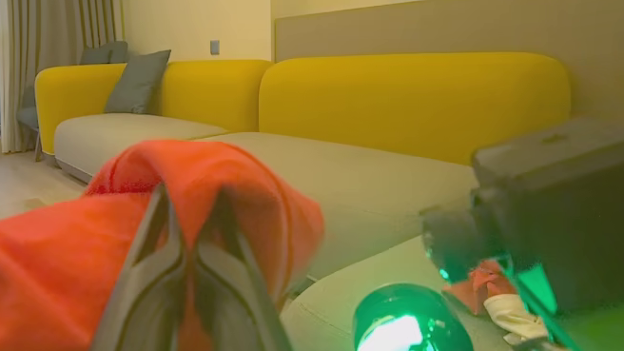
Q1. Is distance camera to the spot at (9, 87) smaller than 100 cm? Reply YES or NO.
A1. NO

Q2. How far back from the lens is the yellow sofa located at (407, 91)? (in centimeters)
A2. 171.9 cm, roughly.

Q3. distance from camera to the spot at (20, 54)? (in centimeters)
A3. The spot at (20, 54) sits about 322.0 cm away.

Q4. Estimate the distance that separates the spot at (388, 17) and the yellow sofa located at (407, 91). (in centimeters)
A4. Around 49.6 cm, point to point.

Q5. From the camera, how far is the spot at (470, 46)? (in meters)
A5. It's about 1.830 m away.

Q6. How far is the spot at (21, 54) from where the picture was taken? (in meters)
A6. About 3.222 m.

